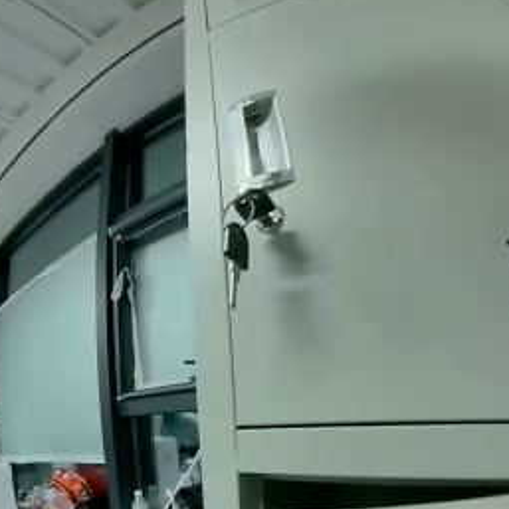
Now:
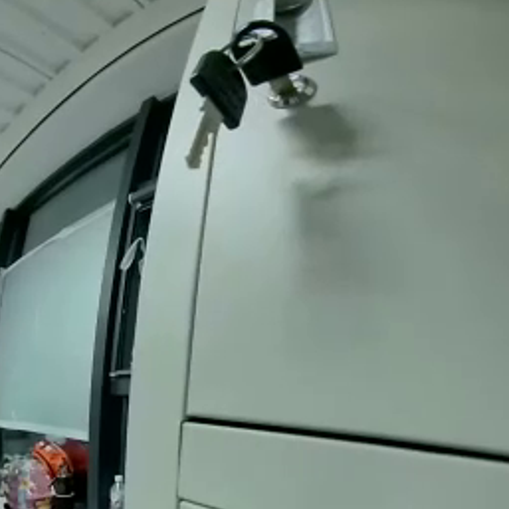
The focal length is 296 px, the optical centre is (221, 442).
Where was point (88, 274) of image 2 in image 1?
[78, 306]
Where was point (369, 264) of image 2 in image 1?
[321, 340]
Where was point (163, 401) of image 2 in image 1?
[221, 417]
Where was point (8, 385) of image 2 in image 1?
[16, 421]
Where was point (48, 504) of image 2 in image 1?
out of view
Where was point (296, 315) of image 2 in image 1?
[289, 370]
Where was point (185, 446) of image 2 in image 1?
[239, 450]
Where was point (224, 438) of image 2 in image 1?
[261, 435]
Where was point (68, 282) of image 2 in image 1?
[60, 316]
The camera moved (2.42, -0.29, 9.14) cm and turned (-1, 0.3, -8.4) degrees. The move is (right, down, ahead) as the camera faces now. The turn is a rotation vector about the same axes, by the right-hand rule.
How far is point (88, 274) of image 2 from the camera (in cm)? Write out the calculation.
Same point in image 1: (78, 306)
Lens distortion: too large to triangulate
Estimated depth ~ 131.7 cm
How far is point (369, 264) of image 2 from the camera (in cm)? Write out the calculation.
Same point in image 1: (321, 340)
Lens distortion: too large to triangulate
Estimated depth ~ 7.2 cm
